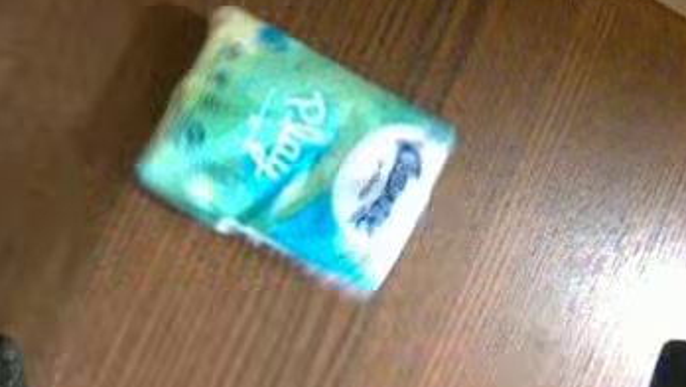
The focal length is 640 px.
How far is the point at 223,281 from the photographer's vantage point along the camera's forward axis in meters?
0.202

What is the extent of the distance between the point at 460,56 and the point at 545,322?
0.094 metres

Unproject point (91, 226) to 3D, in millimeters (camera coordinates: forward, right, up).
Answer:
(194, -76, -10)

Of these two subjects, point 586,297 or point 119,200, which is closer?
point 119,200

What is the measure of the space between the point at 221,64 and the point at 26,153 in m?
0.066

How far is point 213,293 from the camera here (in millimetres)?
201

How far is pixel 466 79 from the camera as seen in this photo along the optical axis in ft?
0.700

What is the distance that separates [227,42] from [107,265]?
0.077 metres

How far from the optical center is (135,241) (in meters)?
0.197

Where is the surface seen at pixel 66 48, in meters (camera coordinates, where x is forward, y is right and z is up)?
(0.192, -0.085, 0.045)

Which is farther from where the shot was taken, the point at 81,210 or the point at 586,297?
the point at 586,297

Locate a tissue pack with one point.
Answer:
[296, 151]

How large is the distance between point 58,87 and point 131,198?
0.133ft

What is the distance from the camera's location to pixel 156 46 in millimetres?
196

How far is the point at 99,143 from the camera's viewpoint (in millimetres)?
195

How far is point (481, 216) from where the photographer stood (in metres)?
0.215

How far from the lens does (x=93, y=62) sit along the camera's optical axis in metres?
0.194
